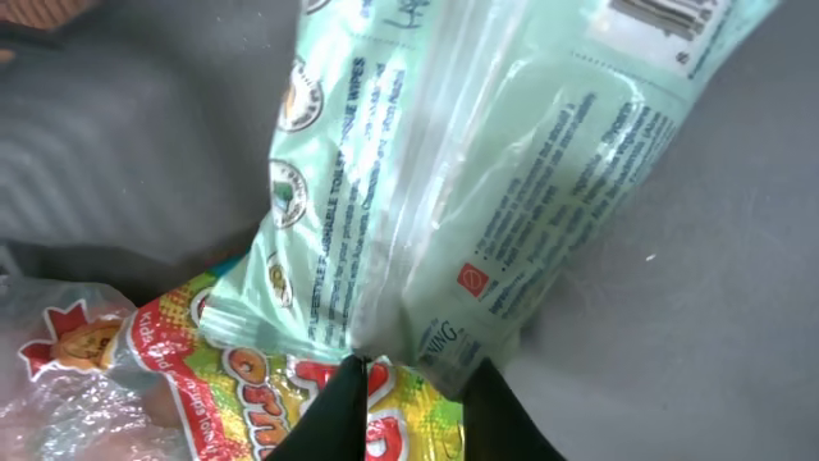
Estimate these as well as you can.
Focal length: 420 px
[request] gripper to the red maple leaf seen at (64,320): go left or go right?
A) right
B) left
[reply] B) left
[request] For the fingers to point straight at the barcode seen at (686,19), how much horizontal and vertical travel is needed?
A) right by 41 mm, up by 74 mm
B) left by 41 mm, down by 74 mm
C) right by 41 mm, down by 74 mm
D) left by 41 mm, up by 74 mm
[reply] A) right by 41 mm, up by 74 mm
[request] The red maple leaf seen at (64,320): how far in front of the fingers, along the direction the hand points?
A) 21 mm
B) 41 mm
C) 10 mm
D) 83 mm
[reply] A) 21 mm
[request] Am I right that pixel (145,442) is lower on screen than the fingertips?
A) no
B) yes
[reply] B) yes
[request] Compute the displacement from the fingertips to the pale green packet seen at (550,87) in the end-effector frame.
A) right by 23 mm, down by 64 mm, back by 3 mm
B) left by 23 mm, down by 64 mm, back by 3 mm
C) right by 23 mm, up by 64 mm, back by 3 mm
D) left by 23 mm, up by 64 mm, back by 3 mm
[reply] C) right by 23 mm, up by 64 mm, back by 3 mm
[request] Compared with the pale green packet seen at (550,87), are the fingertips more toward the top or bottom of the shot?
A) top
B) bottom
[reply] B) bottom
